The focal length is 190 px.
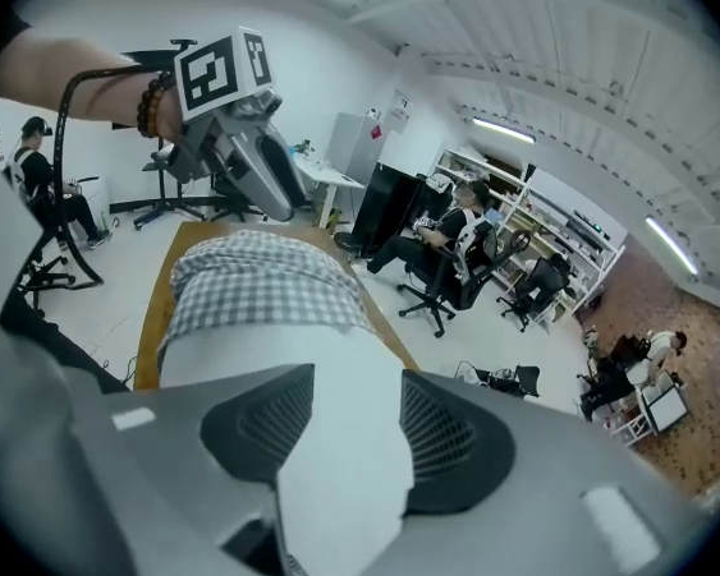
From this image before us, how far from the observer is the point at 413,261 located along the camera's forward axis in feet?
5.248

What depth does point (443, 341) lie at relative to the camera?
5.219 ft

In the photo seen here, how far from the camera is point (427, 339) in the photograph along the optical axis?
155.5cm

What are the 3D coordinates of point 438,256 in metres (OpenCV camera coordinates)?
(0.637, -0.255, 1.497)

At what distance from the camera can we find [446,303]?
2.051 meters

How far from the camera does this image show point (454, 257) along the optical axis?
52.43 inches

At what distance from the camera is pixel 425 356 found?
1.400 meters

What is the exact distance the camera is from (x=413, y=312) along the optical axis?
5.772ft

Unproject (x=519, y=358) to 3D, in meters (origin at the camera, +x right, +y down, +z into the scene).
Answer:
(1.777, 0.820, 1.755)

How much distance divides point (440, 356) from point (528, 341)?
1.712 metres

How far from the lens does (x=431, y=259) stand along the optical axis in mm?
1518

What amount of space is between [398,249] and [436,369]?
3.378ft

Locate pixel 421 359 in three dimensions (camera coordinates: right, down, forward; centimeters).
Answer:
(45.3, 53.7, 137.1)

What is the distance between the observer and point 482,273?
128.6 cm

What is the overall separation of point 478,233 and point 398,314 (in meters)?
0.920
